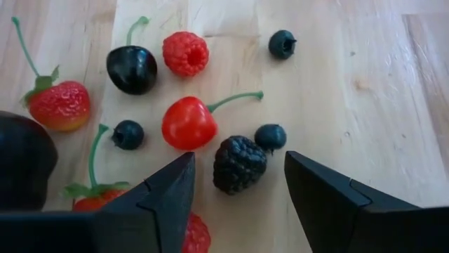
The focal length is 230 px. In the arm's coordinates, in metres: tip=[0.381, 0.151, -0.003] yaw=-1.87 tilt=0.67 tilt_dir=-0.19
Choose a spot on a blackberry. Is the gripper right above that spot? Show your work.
Blackberry: at (239, 164)
Where the gripper would land: (245, 164)
Error right in the picture ≈ -0.003 m
Error up in the picture ≈ -0.001 m
Picture right, in the arm's axes = (cos(yaw), sin(yaw)) = (cos(-1.87), sin(-1.87)) = (-0.295, -0.956)
Picture up, in the arm's axes = (-sin(yaw), cos(yaw)) = (0.956, -0.295)
Move = error right × picture right + error up × picture up = -0.003 × (-0.295, -0.956) + (-0.001) × (0.956, -0.295) = (0.000, 0.003) m
Goal = tip + move = (0.381, 0.151) + (0.000, 0.003) = (0.381, 0.154) m
Distance to move = √(0.000² + 0.003²) = 0.003 m
Lined up (within 0.02 m)? 0.003 < 0.02, so yes
